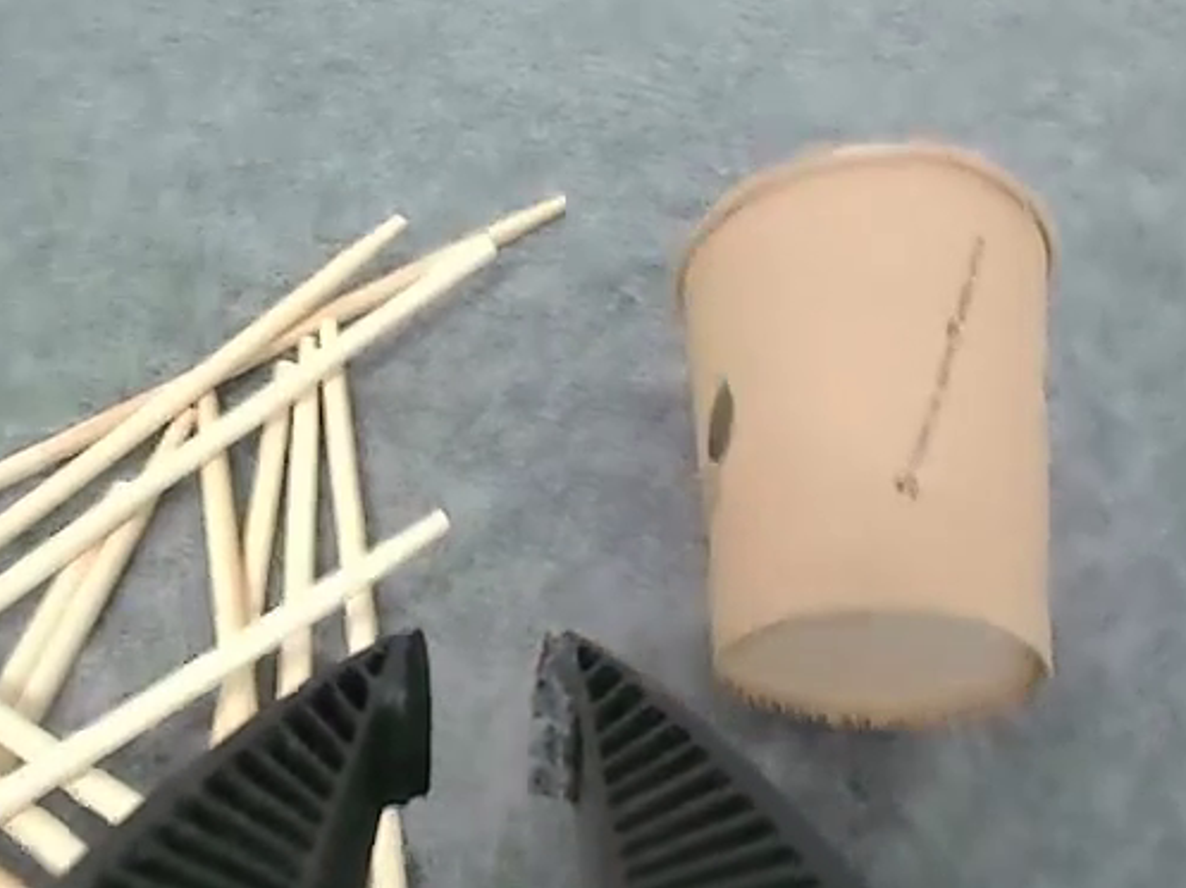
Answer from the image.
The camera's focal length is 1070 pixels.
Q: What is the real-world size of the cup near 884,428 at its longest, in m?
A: 0.098m
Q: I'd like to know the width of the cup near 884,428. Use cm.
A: 5.8cm
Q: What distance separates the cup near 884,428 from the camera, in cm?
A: 16.7cm
